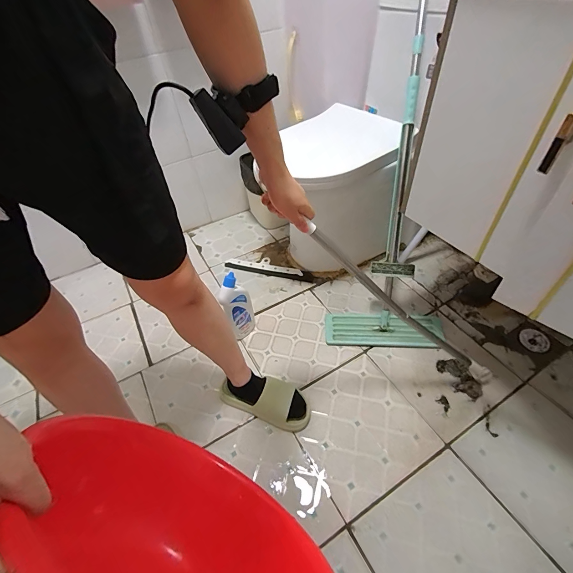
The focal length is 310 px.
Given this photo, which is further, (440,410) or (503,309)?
(503,309)

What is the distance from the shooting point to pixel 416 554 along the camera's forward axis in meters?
0.602

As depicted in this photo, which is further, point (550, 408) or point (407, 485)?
point (550, 408)

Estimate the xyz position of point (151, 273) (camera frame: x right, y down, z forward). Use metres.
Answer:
(-0.214, -0.021, 0.499)

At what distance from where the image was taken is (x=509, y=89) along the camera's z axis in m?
0.468

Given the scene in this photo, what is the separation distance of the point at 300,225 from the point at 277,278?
2.092ft

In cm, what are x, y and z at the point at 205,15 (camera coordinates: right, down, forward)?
(-7.5, -25.2, 29.3)

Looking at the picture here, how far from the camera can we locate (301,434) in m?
0.771

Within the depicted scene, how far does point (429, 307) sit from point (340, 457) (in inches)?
21.49

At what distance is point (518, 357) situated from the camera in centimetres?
85.7

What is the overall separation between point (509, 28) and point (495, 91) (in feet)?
0.253

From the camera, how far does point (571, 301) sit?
51.4 centimetres

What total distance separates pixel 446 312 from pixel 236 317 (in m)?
0.650

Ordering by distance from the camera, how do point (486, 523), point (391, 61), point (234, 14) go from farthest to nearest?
1. point (391, 61)
2. point (486, 523)
3. point (234, 14)

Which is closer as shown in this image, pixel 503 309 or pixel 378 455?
pixel 378 455

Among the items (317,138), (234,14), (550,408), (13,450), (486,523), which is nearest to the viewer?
(13,450)

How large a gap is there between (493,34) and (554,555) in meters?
0.900

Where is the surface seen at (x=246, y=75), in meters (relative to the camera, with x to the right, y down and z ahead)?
(-0.044, -0.232, 0.347)

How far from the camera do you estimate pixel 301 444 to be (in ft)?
2.478

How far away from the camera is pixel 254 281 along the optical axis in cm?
113.2

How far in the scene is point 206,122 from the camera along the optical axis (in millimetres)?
360

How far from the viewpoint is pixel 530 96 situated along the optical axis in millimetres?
447

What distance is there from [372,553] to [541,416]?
0.507 m
